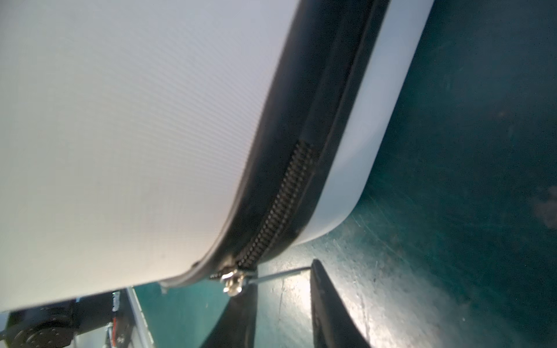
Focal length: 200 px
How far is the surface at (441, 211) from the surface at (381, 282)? 5.9 centimeters
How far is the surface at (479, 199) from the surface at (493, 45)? 8.7 centimeters
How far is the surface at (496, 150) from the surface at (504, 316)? 8.0 centimeters
